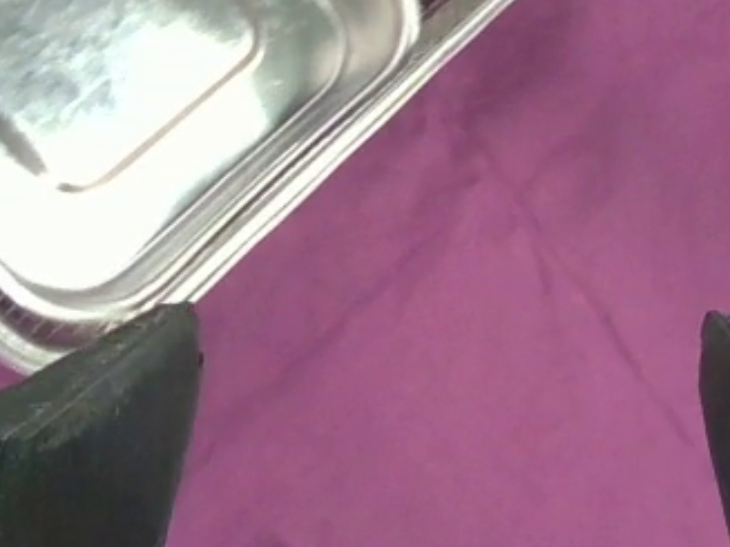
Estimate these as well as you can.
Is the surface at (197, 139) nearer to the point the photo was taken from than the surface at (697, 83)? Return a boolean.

True

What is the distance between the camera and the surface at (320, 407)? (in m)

Estimated at 0.355 meters.

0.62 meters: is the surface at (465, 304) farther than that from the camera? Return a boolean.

False

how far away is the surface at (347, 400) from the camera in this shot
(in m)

The camera is 0.359 meters from the surface at (347, 400).

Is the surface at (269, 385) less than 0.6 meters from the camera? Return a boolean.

True

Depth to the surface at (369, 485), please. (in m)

Roughly 0.362 meters.

